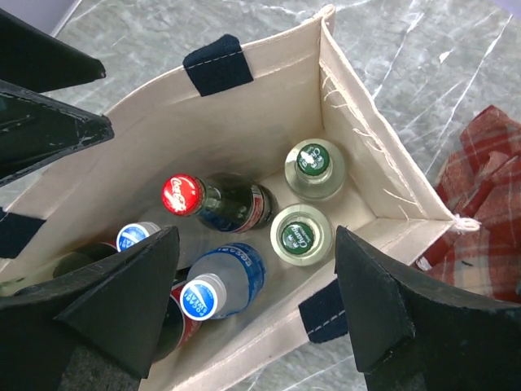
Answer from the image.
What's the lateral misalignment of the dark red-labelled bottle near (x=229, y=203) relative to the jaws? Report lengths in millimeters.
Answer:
26 mm to the left
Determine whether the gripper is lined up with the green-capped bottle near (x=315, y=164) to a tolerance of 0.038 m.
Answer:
no
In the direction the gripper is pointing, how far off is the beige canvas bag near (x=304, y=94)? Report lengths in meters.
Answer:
0.134 m
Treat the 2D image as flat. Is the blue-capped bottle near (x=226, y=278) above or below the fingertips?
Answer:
below
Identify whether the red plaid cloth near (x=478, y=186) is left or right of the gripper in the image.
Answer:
right
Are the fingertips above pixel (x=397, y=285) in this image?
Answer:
yes
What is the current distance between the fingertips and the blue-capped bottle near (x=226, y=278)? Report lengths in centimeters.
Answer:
12.5 cm
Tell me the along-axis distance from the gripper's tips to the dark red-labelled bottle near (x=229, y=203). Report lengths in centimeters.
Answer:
7.9 cm
